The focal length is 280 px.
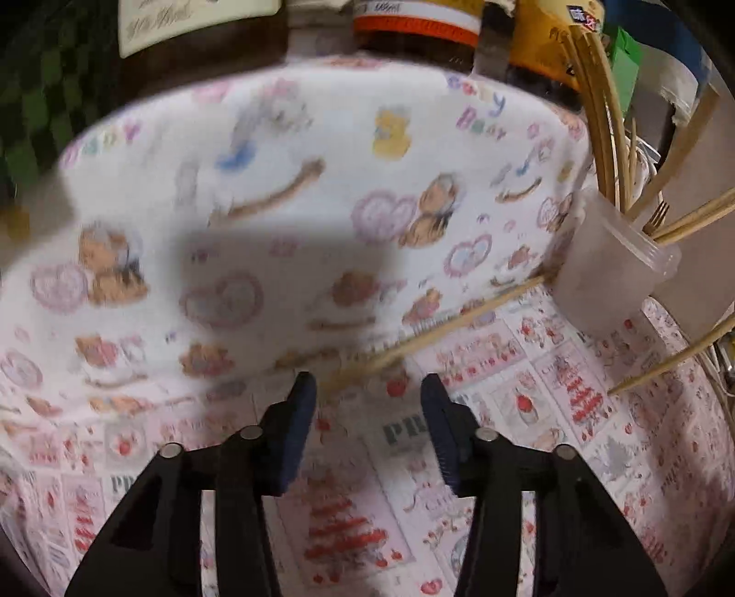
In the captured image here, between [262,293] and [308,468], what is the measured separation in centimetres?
8.9

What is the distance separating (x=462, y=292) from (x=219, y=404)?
0.17m

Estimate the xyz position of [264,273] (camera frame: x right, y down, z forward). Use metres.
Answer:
(-0.039, -0.013, 0.103)

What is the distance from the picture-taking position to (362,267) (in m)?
0.12

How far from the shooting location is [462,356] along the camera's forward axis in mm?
171

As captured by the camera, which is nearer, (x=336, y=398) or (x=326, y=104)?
(x=326, y=104)

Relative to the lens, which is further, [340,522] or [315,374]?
[315,374]

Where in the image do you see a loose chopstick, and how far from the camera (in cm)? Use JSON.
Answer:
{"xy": [440, 331], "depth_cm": 18.2}

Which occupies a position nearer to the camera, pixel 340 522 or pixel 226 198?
pixel 226 198

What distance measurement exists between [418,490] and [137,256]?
0.513ft

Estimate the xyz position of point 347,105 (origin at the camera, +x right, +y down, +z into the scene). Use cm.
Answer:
(-0.5, -5.9, 6.7)

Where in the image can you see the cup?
[610, 271]

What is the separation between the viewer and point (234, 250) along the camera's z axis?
90 mm

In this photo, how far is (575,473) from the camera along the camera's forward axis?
2.04 inches

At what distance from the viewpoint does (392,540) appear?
0.10 meters

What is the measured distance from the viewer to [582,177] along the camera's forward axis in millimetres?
140

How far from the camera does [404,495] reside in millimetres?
116

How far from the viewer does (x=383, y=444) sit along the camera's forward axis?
13.4 centimetres

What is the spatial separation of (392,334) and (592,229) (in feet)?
0.55
